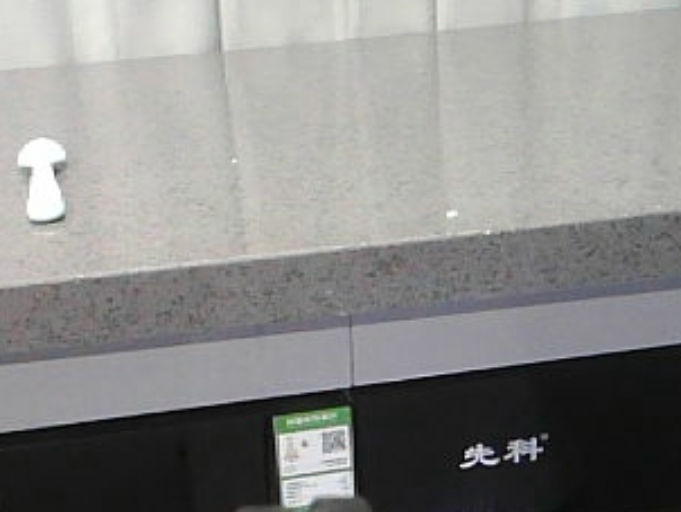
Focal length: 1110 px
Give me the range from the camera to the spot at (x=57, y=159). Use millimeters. Roughly 761 millimeters.
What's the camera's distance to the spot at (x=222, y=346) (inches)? Roughly 23.6 inches.
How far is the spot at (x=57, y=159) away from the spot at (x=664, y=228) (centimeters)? Roughly 39.8 centimeters.
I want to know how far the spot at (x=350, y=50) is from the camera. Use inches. Roughly 44.1 inches.
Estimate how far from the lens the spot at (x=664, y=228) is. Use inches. Roughly 24.0 inches.
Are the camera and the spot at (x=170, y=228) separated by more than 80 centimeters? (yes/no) No.
